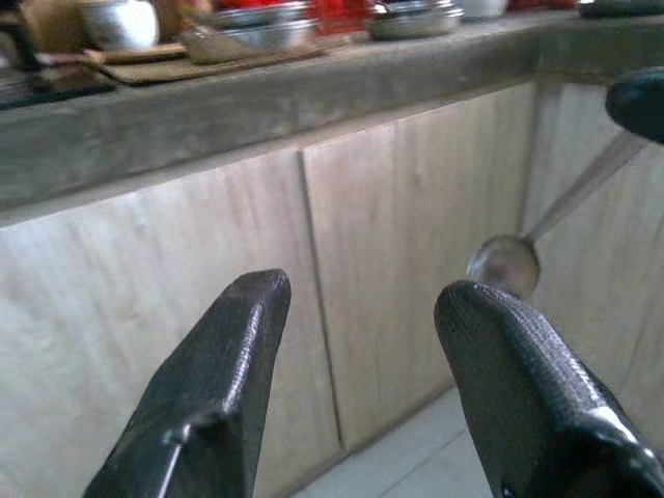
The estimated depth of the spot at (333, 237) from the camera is 61.6 centimeters.
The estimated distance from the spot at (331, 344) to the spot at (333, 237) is 20.6 centimeters.
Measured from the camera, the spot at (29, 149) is 37.9 centimeters away.
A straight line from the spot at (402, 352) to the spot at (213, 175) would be 53.8 centimeters long.
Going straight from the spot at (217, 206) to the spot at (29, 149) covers 18.6 centimeters.
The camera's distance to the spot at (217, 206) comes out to 49.9 centimeters.
